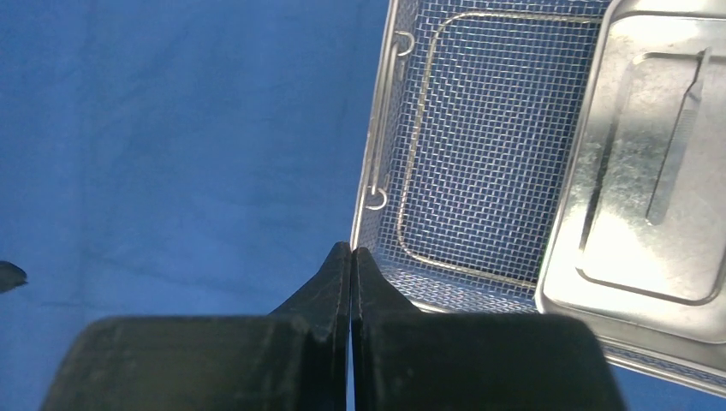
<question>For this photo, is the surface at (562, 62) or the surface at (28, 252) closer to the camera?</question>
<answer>When the surface at (562, 62) and the surface at (28, 252) are compared by distance to the camera, the closer is the surface at (562, 62).</answer>
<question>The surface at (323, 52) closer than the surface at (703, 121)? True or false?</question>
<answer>false</answer>
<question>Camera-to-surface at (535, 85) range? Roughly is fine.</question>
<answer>The surface at (535, 85) has a depth from the camera of 29 centimeters.</answer>
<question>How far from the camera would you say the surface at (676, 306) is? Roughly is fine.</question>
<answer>The surface at (676, 306) sits 27 centimeters from the camera.</answer>
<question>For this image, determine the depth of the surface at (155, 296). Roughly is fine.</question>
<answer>The distance from the camera to the surface at (155, 296) is 42 centimeters.</answer>
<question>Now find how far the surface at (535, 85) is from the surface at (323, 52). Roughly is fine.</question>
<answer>The surface at (323, 52) and the surface at (535, 85) are 18 centimeters apart.</answer>
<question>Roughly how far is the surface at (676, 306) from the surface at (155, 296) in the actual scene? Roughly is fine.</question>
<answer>The distance separating the surface at (676, 306) and the surface at (155, 296) is roughly 49 centimeters.</answer>
